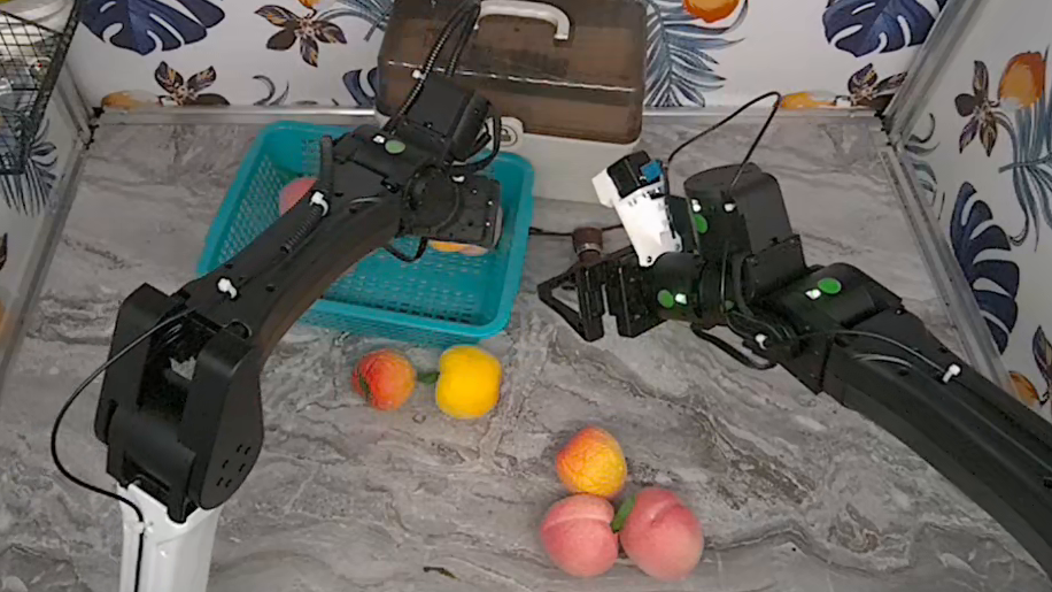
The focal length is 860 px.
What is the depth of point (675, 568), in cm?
80.7
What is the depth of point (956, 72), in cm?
115.0
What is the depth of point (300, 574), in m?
0.845
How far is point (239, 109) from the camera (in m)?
1.294
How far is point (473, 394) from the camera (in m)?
0.912
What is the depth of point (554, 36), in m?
1.027
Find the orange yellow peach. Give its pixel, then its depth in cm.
(592, 461), 85.5 cm
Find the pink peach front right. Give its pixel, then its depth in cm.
(660, 536), 80.0 cm
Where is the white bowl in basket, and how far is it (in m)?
(7, 32), 0.816 m
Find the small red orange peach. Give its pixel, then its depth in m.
(384, 378), 0.911 m
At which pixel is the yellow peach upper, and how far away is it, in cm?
(469, 382), 91.4 cm
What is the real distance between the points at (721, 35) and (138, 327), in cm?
92.1
